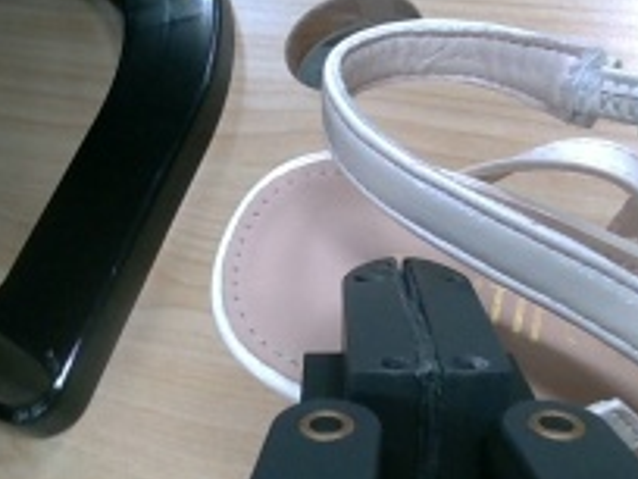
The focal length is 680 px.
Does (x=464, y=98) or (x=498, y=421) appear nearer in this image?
(x=498, y=421)

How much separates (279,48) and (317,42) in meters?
0.014

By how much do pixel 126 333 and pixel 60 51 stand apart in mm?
139

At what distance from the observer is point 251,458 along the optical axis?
17.2 cm

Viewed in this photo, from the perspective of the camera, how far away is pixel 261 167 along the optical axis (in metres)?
0.223

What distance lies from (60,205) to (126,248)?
32mm

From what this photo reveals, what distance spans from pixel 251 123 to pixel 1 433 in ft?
0.406

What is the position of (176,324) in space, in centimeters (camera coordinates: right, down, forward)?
(-4.1, 2.5, 20.0)

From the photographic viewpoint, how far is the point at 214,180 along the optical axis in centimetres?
22.6

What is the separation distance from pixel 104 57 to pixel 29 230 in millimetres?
79

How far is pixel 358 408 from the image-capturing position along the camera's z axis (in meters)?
0.075

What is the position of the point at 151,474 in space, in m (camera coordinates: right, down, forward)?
(-0.044, 0.062, 0.177)

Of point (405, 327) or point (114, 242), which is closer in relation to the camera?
point (405, 327)

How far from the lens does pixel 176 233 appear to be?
0.218 meters

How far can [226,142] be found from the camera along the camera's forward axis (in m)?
0.233

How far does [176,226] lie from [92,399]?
0.193 feet

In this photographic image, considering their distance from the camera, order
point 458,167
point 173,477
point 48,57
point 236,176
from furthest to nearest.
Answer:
point 48,57 > point 236,176 > point 458,167 > point 173,477

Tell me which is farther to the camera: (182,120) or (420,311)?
(182,120)

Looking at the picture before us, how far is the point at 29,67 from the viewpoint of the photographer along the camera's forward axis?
0.927 feet

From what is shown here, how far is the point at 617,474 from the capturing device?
6.3 centimetres

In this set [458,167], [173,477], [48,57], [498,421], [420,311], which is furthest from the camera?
[48,57]

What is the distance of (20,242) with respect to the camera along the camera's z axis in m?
0.232

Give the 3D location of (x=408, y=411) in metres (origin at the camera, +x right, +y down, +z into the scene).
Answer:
(0.011, 0.020, 0.079)
